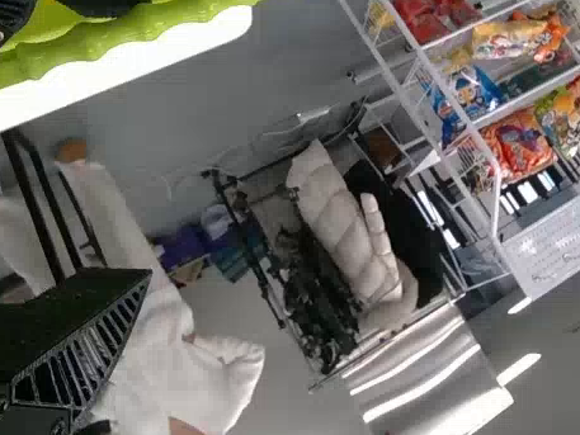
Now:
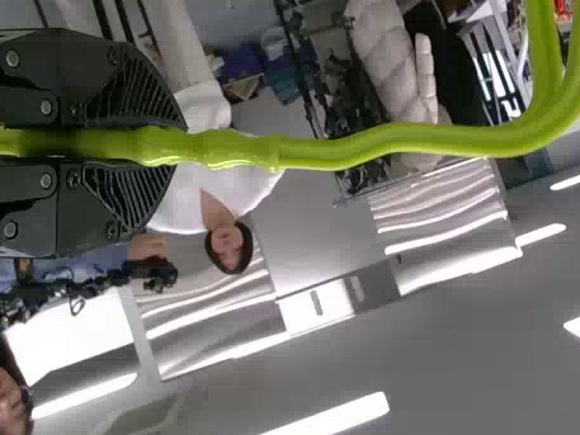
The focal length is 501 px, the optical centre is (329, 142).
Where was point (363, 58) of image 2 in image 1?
[312, 226]
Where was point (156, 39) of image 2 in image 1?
[100, 247]
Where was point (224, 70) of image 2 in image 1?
[165, 257]
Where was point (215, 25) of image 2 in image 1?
[152, 213]
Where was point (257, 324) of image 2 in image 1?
out of view
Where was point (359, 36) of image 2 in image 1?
[305, 204]
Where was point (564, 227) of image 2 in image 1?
[538, 355]
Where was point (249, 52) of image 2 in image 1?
[189, 234]
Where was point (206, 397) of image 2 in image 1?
out of view
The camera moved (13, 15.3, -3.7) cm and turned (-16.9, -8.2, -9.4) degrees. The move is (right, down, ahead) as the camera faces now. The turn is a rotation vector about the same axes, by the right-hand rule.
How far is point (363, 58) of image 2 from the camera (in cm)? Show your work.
Same point in image 1: (312, 226)
Lens distortion: small
Corrected for the turn = (312, 226) rotated by (16.9, 8.2, 9.4) degrees = (383, 80)
Disparity in y = 80 − 58 = 22 px
Pixels from centre = 80 − 142 = -62 px
Depth = (focal length × move down − pixels from centre × move ahead) / disparity = (501 × 15.3 − (-62) × (-3.7)) / 22 = (7665.3 − 229.4) / 22 = 7435.9 / 22 = 338.0 cm
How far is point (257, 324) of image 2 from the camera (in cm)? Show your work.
Same point in image 1: out of view, so can't triangulate
Depth ≈ 382.9 cm
